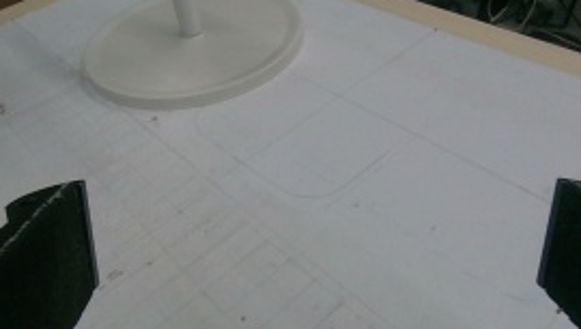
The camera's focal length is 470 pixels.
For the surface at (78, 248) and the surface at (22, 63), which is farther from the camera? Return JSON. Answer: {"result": "surface at (22, 63)"}
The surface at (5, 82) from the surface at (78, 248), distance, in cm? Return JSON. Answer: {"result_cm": 43.2}
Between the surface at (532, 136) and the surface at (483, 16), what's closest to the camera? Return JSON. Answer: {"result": "surface at (532, 136)"}
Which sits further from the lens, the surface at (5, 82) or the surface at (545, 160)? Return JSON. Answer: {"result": "surface at (5, 82)"}
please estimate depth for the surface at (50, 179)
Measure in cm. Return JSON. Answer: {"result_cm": 32.9}
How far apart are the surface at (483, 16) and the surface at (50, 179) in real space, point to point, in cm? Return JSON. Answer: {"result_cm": 165.6}
